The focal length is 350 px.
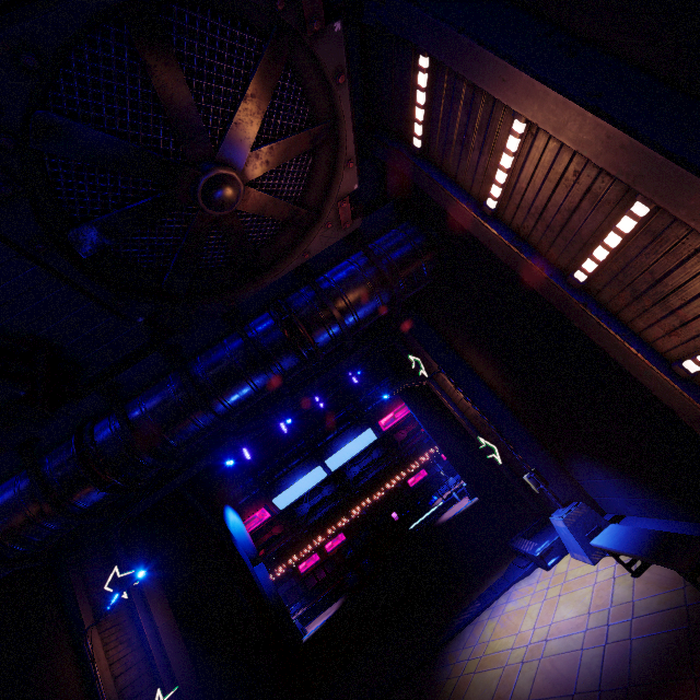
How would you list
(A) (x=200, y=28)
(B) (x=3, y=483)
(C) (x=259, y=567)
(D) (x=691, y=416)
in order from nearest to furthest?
(A) (x=200, y=28) < (D) (x=691, y=416) < (B) (x=3, y=483) < (C) (x=259, y=567)

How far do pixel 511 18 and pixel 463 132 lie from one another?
51.4 inches

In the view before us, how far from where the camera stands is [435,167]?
20.0ft

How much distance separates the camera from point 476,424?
12.4 metres

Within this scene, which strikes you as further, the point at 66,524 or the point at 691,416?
the point at 66,524

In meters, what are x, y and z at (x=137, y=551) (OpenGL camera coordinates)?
(-7.91, -7.50, -13.02)

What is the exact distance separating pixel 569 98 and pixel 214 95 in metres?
3.98

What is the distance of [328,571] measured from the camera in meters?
38.7

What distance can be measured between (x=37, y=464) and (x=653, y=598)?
11.9 metres

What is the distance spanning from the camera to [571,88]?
3.49 metres

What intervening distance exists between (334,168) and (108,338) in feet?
17.7

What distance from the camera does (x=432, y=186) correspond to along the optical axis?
6.12m

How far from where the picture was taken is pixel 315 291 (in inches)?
317

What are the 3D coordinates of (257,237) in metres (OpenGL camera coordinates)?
(-1.72, 2.09, -6.51)

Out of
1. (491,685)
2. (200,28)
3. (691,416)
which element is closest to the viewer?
(200,28)

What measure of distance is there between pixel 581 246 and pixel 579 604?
721 centimetres

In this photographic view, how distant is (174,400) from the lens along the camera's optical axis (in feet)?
24.7

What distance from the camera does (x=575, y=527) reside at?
8344 mm

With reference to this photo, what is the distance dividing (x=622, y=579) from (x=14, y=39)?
11.4m

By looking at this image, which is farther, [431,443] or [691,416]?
[431,443]

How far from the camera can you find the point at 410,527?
116 feet

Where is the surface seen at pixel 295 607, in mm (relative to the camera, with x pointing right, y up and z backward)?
(-5748, -27345, -37156)

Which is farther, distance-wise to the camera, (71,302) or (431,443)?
(431,443)
